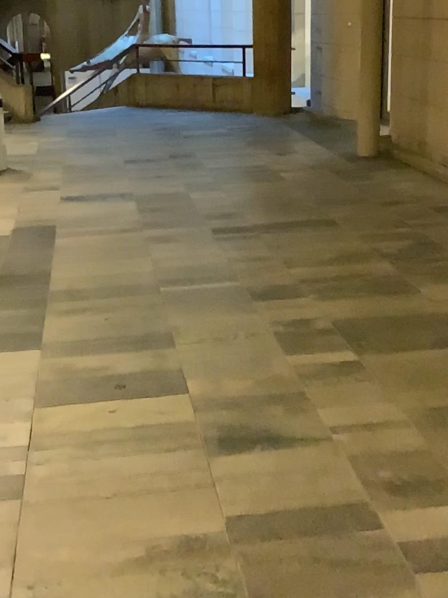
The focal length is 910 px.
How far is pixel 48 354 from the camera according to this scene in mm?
4052

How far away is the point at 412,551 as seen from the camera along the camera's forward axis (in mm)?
2576

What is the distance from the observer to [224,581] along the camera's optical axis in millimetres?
2471

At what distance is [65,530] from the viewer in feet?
8.89

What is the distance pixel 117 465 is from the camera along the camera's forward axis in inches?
121

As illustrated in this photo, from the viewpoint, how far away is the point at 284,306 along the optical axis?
4.59m

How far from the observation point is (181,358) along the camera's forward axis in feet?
13.0

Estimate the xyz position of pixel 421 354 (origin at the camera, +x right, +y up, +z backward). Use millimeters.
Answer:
(851, -235, -3956)

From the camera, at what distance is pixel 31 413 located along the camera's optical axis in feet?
11.4

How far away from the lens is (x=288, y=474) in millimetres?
3000
